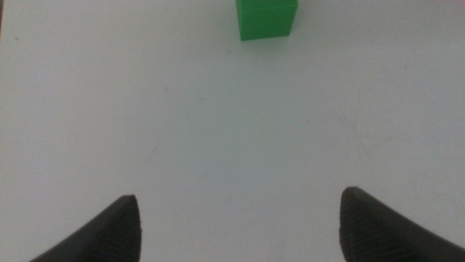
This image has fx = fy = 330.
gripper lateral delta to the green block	Right: 1 in
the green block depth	12 in
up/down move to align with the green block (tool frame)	Up: 2 in
